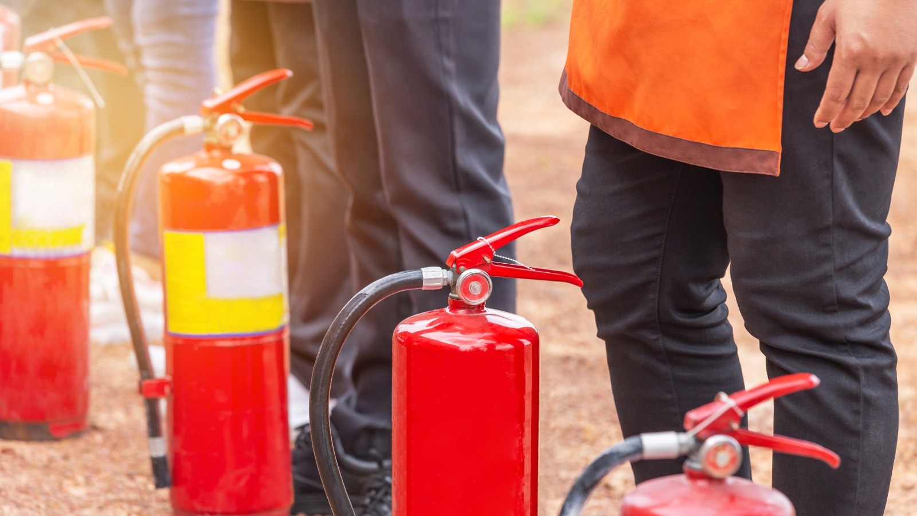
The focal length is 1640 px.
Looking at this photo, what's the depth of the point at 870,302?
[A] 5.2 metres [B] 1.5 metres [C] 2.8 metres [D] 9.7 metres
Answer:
B
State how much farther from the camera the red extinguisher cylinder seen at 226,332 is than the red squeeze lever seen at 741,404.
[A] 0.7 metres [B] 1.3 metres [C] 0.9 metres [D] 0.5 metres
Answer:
A
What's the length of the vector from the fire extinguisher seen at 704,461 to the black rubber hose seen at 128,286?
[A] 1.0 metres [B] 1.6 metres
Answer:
A
